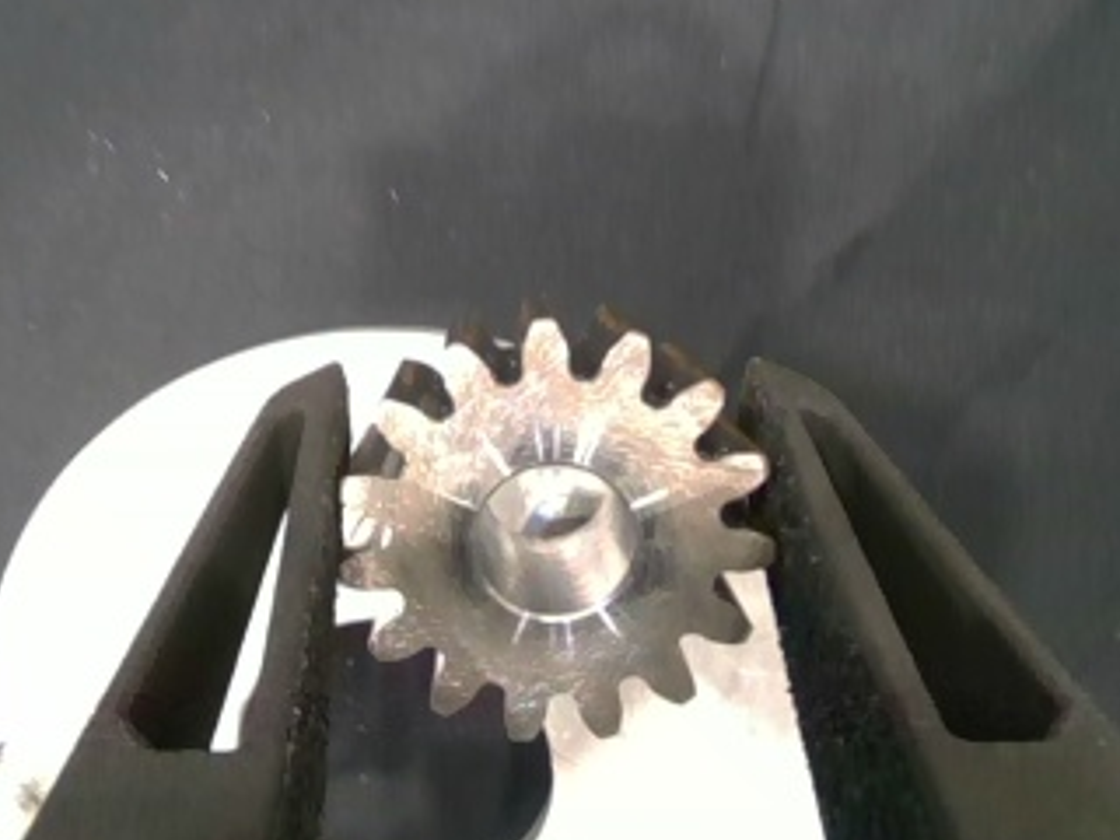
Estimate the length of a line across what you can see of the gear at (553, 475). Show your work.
Actual span ≈ 3.7 cm
Opposite edges: (546, 319), (564, 693)
Apparent span = √((564 - 546)² + (693 - 319)²) = 374 px
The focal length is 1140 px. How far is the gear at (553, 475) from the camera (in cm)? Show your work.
Distance from the camera = focal length × actual span / apparent span = 1140 × 3.7 / 374 = 11.3 cm
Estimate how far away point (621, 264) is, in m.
0.164
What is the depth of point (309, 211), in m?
0.169
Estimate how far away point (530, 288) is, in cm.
16.6
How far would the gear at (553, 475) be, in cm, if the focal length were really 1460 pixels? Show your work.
Distance from the camera = focal length × actual span / apparent span = 1460 × 3.7 / 374 = 14.4 cm
